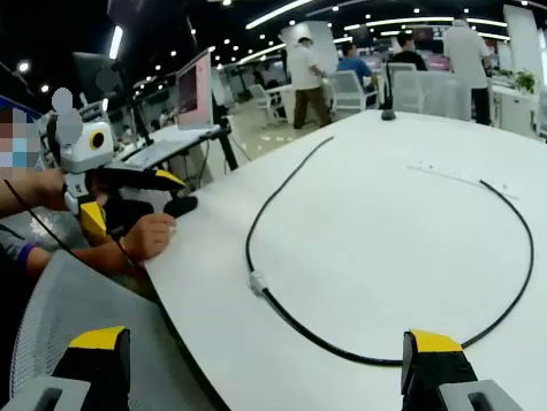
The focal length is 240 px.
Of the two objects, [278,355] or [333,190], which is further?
[333,190]

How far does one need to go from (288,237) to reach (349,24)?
673.3cm

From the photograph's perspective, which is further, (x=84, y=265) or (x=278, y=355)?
(x=84, y=265)

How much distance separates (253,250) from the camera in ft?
1.30

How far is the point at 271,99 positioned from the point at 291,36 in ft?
6.01

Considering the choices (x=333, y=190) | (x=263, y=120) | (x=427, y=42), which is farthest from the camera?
(x=263, y=120)

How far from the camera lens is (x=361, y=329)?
0.751 feet

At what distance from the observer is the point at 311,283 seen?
0.31 metres

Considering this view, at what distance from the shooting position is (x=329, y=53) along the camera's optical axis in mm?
4831

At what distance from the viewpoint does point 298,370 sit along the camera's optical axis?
0.676ft

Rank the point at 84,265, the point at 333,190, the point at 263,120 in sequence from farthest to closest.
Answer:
the point at 263,120, the point at 333,190, the point at 84,265

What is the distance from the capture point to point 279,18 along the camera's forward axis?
425.3cm

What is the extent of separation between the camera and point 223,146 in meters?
0.84

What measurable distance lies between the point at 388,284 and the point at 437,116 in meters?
0.99

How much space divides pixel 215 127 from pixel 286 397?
66.4 cm

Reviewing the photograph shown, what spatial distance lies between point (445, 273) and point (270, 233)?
29.3 cm

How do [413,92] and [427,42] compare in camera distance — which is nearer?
[413,92]

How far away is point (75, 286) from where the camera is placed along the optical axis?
23.0cm

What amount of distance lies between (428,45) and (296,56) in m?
1.96

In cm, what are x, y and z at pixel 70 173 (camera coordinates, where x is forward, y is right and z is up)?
(24.5, -27.4, 4.8)

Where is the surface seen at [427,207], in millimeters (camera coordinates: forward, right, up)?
(377, 279, -1)

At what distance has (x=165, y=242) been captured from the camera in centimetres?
45.7

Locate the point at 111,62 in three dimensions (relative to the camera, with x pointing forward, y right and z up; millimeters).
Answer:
(1025, -944, 874)
